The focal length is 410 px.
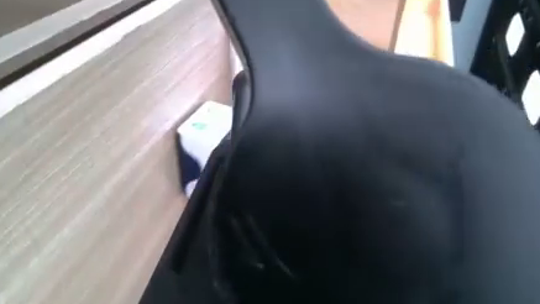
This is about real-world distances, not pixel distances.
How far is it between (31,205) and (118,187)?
0.364 feet

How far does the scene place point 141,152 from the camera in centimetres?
44.5

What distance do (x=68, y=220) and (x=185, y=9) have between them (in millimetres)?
278

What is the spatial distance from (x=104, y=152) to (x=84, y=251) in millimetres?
97

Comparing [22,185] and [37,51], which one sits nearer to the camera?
[22,185]

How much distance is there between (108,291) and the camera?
428mm

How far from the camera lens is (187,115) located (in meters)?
0.54

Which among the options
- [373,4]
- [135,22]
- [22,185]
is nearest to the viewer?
[22,185]

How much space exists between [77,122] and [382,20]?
0.82m

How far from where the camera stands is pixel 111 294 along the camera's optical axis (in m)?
0.44

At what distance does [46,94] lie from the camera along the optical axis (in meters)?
0.30

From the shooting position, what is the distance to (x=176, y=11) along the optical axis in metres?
0.47

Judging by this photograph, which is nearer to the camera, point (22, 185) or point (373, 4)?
point (22, 185)

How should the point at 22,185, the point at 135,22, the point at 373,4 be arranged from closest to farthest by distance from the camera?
the point at 22,185 < the point at 135,22 < the point at 373,4

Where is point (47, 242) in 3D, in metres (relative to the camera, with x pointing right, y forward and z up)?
(-0.185, 0.329, -0.076)

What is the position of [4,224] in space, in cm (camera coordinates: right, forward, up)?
(-19.1, 28.5, -5.2)

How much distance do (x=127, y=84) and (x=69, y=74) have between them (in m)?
0.08

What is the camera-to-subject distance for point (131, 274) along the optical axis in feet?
1.55

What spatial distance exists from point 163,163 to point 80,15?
19.6 cm

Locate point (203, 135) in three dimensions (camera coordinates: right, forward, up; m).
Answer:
(-0.084, 0.508, 0.021)

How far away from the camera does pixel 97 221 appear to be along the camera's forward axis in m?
0.39

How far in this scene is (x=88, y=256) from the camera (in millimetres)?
384
